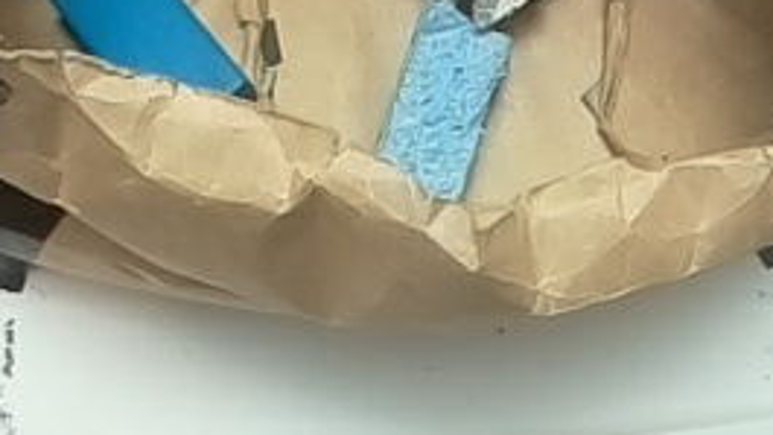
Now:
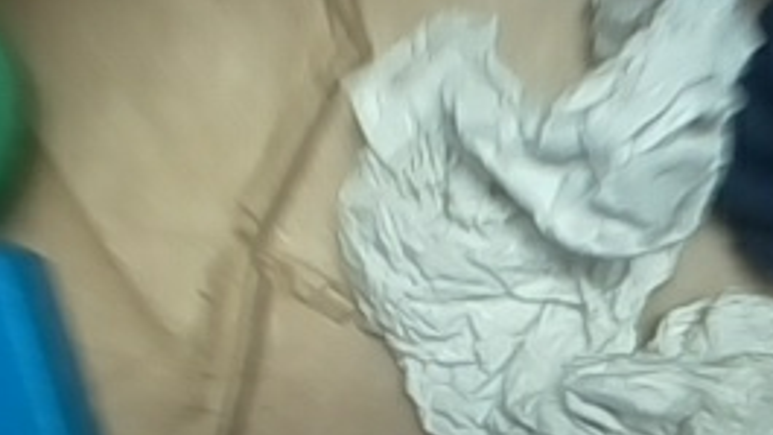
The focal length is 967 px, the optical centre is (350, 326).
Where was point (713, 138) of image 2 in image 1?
out of view
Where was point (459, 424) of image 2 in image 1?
out of view
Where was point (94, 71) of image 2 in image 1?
out of view
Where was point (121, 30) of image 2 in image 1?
out of view
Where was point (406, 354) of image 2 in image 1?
out of view
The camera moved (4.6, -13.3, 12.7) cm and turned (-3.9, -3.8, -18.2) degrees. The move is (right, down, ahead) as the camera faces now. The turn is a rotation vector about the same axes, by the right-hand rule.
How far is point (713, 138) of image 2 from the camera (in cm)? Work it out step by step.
Same point in image 1: out of view, so can't triangulate
Depth by eye ~ 12.1 cm
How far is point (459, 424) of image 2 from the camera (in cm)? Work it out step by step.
Same point in image 1: out of view, so can't triangulate
Depth by eye ~ 14.7 cm
